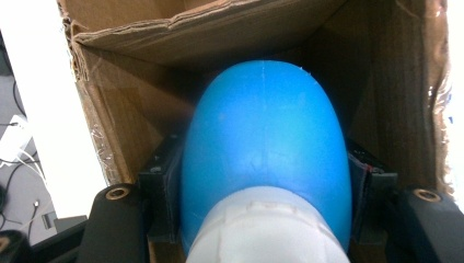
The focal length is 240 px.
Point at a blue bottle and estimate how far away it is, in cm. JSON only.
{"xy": [265, 137], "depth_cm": 7.2}
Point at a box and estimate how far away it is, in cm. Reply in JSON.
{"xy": [152, 46], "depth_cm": 8.7}
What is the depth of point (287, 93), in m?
0.08
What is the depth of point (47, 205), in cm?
106.0
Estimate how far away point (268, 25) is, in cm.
9.7
